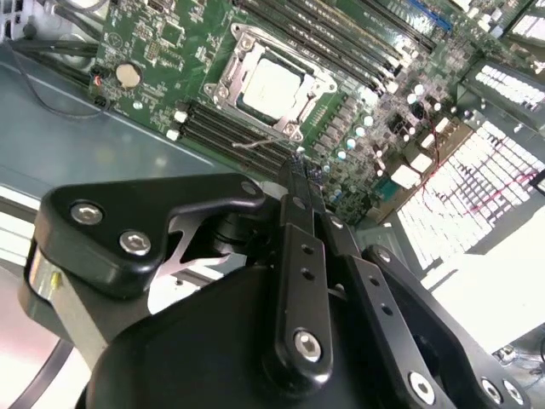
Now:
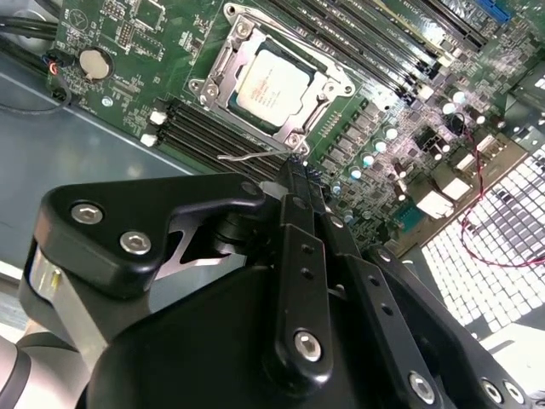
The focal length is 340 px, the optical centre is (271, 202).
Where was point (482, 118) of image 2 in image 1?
[438, 104]
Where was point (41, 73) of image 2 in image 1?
[81, 84]
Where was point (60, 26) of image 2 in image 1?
[101, 46]
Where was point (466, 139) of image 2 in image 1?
[427, 122]
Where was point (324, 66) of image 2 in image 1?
[312, 69]
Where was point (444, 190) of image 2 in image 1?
[413, 164]
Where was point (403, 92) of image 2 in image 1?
[374, 87]
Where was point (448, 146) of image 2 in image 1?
[413, 129]
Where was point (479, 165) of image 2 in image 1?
[436, 143]
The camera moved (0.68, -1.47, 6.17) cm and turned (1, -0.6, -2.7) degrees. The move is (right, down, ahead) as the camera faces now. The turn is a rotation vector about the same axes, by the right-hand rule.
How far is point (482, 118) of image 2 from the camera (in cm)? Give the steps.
In image 1: (438, 104)
Lens distortion: small
Without the rotation = (438, 104) rotated by (-1, 0.6, 2.7) degrees = (446, 118)
Disparity in x = 446 - 482 = -36 px
Pixels from centre = 446 - 271 = 175 px
Depth = (focal length × move right - pixels from centre × move ahead) / disparity = (340 × 0.68 - 175 × 6.17) / (-36) = (231.2 - 1079.75) / (-36) = -848.55 / (-36) = 23.6 cm
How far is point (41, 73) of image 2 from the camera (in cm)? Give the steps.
In image 1: (81, 84)
Lens distortion: small
Without the rotation = (81, 84) rotated by (-1, 0.6, 2.7) degrees = (92, 83)
Disparity in x = 92 - 41 = 51 px
Pixels from centre = 92 - 271 = -179 px
Depth = (focal length × move right - pixels from centre × move ahead) / disparity = (340 × 0.68 - (-179) × 6.17) / 51 = (231.2 - (-1104.43)) / 51 = 1335.63 / 51 = 26.2 cm
